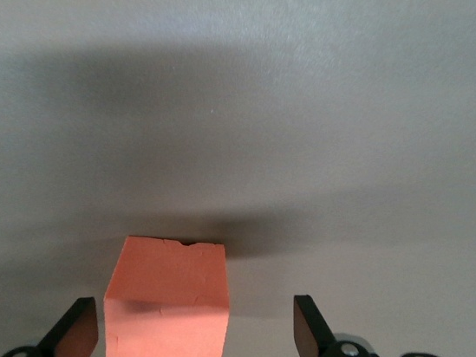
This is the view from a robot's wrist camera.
In the gripper's frame, the orange block seen at 166,312 sits relative to its pointing line, up or down, at 0.4 cm down.
With respect to the fingers, the orange block seen at 166,312 is located on the left.
The camera is separated from the orange block seen at 166,312 by 16.3 cm.
